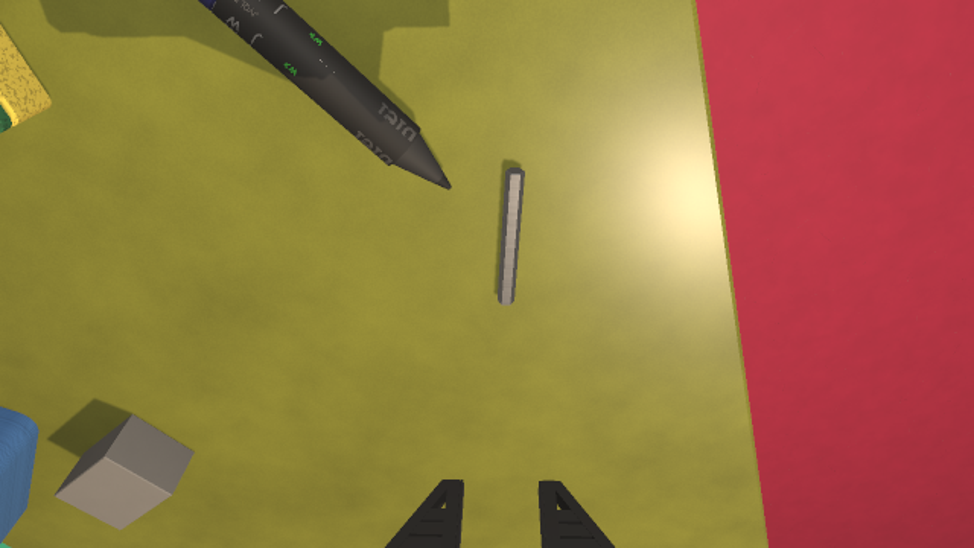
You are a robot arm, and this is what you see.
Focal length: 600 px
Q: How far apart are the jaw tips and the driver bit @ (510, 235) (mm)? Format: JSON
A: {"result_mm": 114}
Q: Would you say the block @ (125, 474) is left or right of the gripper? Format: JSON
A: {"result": "left"}
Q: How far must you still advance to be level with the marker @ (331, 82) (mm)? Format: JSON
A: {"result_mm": 101}
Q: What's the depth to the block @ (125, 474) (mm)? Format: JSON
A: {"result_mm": 286}
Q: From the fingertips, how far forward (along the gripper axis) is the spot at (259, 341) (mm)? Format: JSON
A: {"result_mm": 121}
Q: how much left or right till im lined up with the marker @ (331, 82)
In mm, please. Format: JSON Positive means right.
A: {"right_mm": -56}
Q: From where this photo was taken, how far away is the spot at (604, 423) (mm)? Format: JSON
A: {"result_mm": 303}
